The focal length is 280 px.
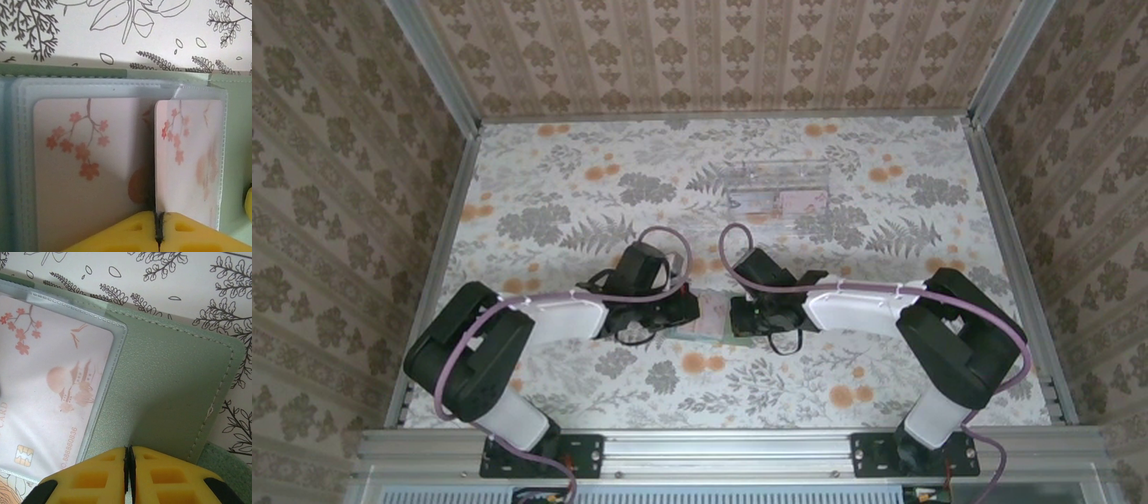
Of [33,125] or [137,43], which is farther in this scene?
[137,43]

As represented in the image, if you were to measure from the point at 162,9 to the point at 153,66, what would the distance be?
22mm

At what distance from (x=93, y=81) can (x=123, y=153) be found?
25mm

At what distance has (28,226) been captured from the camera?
8.0 centimetres

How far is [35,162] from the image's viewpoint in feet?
0.257

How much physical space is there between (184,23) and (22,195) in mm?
87

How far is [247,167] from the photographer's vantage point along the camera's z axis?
0.144 m

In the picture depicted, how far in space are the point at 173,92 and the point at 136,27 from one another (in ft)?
0.087

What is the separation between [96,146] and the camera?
0.087 metres

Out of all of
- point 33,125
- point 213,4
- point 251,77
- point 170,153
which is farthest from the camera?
point 251,77

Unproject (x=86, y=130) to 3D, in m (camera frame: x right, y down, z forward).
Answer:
(-0.011, 0.001, 0.085)

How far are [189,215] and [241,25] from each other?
95 millimetres

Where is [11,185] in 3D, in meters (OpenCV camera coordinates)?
(-0.030, 0.016, 0.078)

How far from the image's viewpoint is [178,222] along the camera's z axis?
3.22 inches

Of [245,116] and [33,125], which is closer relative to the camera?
[33,125]

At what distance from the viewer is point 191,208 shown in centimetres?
11.2

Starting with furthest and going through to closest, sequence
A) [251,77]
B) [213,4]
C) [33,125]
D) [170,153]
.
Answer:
[251,77], [213,4], [170,153], [33,125]

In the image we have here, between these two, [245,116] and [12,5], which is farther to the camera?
[245,116]

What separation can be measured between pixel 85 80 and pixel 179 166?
46mm

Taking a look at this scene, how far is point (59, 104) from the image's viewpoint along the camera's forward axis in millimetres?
80

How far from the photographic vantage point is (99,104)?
0.282ft

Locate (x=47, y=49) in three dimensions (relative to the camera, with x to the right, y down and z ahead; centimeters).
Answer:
(-2.3, -2.2, 8.5)

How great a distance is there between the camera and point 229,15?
0.130m
